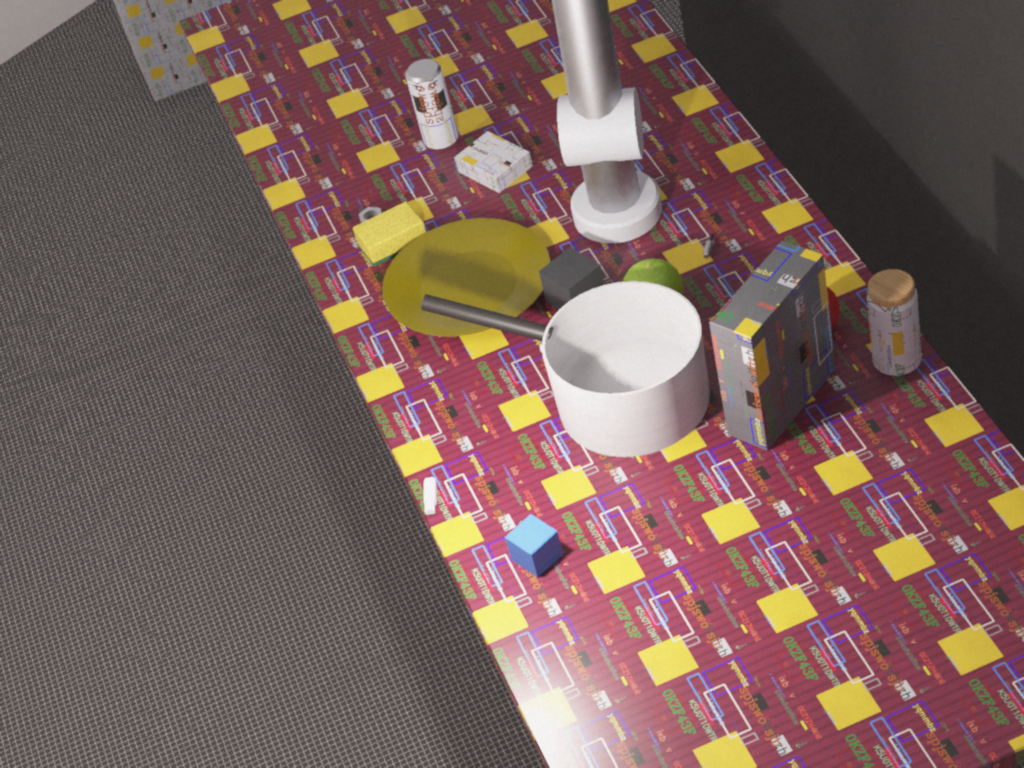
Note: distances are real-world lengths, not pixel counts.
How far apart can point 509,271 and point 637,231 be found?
0.607 feet

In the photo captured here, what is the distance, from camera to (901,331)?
8.491ft

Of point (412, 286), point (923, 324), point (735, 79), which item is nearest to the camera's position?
point (412, 286)

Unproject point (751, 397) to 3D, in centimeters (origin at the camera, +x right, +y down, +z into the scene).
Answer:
(28.9, 1.6, 254.5)

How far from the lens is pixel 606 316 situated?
2.73 meters

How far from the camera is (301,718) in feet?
11.03

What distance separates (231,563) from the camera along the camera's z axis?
362.1 cm

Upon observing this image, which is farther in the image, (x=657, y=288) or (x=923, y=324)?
(x=923, y=324)

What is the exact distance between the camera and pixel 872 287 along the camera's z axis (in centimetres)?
257.3

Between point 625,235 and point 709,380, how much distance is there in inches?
11.80

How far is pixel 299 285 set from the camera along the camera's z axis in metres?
4.09

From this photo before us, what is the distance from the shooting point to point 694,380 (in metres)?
2.60

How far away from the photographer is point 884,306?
256.4 cm

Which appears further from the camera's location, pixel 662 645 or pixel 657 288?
pixel 657 288

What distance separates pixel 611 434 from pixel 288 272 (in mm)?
1639

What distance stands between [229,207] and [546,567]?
1961 mm

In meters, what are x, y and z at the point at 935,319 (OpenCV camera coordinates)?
(0.649, -0.099, 3.230)
